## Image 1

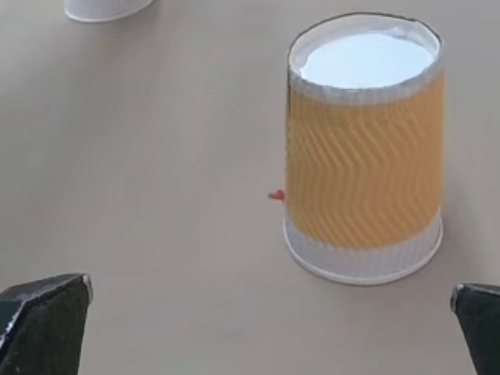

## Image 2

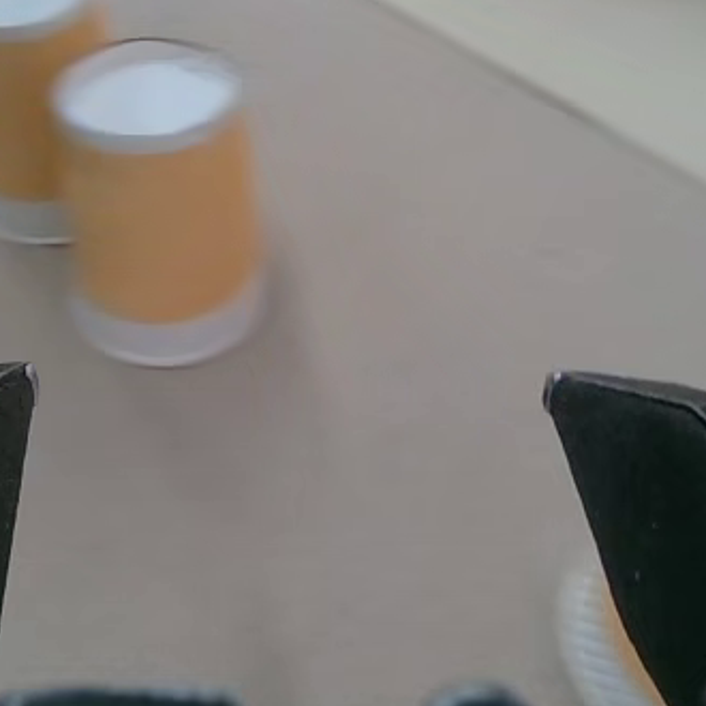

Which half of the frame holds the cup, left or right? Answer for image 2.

left

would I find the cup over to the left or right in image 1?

right

